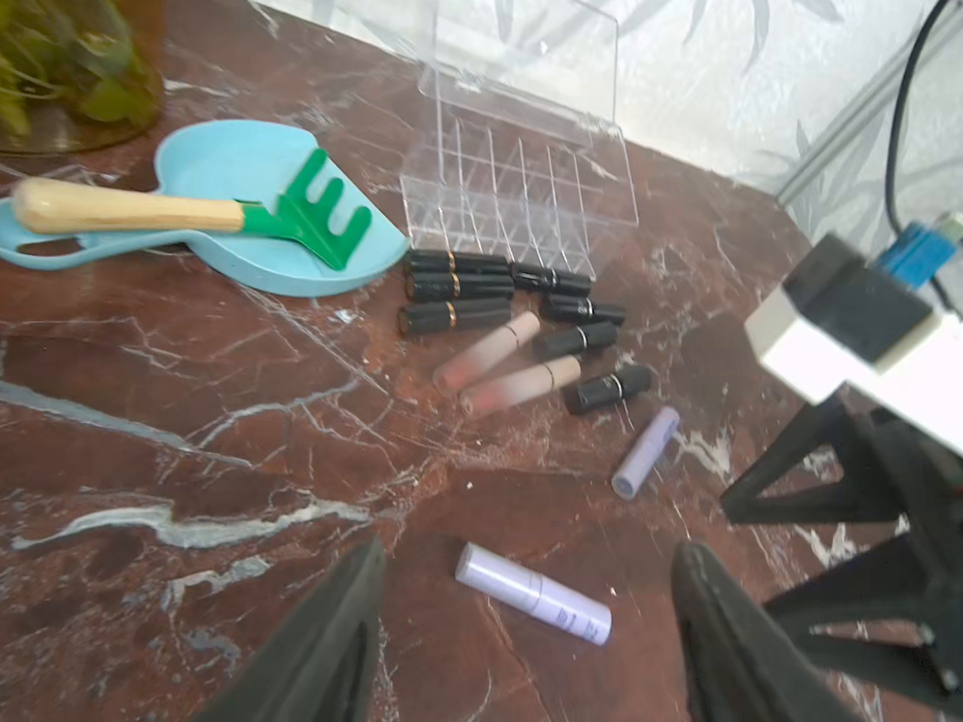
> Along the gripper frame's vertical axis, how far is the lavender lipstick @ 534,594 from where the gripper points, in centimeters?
down 13.8 centimeters
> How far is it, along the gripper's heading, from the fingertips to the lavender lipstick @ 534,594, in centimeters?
8.4 centimeters
